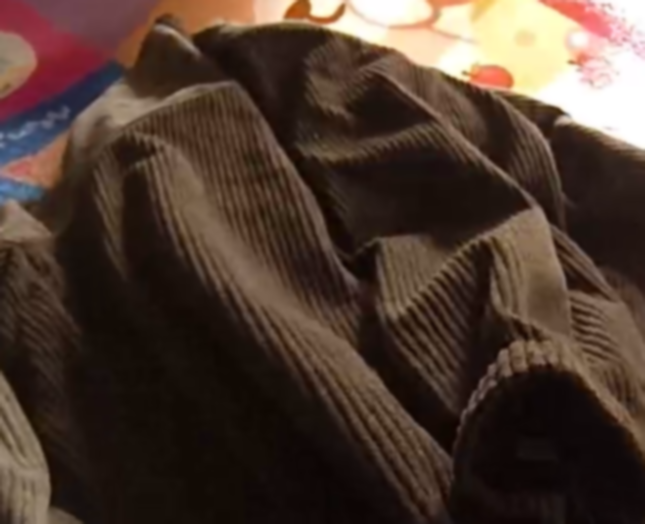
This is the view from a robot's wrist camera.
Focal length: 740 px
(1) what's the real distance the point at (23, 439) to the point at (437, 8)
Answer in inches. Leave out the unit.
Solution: 15.2
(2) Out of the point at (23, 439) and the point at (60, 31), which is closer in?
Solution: point at (23, 439)
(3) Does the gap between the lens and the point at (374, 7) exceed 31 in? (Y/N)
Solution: N
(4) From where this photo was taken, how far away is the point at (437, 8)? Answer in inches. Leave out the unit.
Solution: 18.5
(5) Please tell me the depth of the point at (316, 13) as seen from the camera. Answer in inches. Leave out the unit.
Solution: 19.0
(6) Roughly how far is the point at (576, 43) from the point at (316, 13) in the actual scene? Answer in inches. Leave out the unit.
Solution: 6.7
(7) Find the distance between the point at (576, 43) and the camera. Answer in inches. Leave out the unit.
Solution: 17.5
